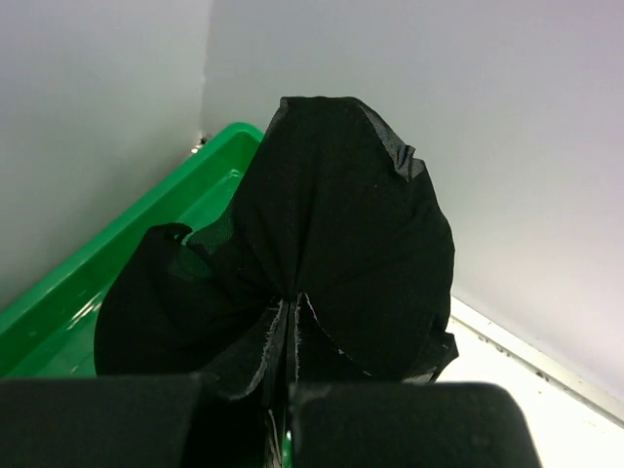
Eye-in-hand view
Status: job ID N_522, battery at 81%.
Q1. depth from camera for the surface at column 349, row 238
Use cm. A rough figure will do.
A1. 14

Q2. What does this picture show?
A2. A gripper holds a bunched piece of black cloth in front of a green tray and pale walls.

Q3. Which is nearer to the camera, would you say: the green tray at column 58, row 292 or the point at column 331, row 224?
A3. point at column 331, row 224

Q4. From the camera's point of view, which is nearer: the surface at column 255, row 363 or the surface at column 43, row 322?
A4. surface at column 255, row 363

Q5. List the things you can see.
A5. Black cloth, green tray, dark gripper fingers, pale walls, white surface

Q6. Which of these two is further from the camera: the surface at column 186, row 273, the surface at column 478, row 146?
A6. surface at column 478, row 146

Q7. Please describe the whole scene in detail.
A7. A gripper with dark fingers is pinching a piece of black fabric, which is bunched up and spreads out above the fingertips. Behind it is a shiny green tray on the left, with plain grey-white walls meeting in a corner. A bright white surface shows at the lower right.

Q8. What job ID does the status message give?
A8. The job ID is N_522.

